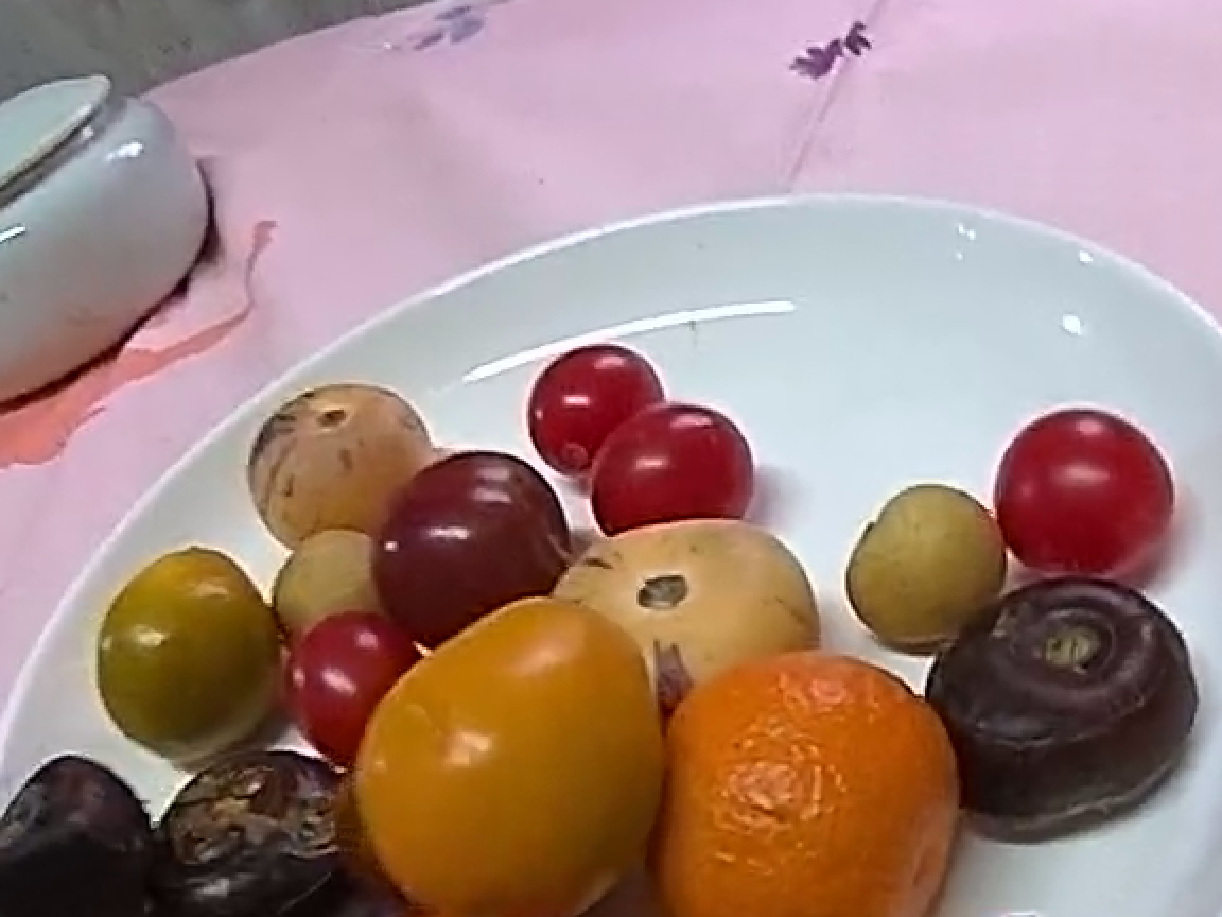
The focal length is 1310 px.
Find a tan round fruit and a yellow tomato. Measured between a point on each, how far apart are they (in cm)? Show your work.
Tan round fruit: at (932, 559), depth ≈ 21.3 cm
Yellow tomato: at (508, 780), depth ≈ 15.2 cm
Gap across the image ≈ 6.5 cm
Depth gap = 21.3 − 15.2 = 6.1 cm
Distance = √(gap across the image² + depth gap²) = √(6.5² + 6.1²) = 8.9 cm
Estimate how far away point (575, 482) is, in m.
0.285
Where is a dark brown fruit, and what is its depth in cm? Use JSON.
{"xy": [1061, 693], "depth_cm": 18.5}
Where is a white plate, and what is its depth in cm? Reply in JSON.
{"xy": [873, 338], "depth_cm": 28.0}
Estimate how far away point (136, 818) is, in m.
0.197
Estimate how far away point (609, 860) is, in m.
0.159
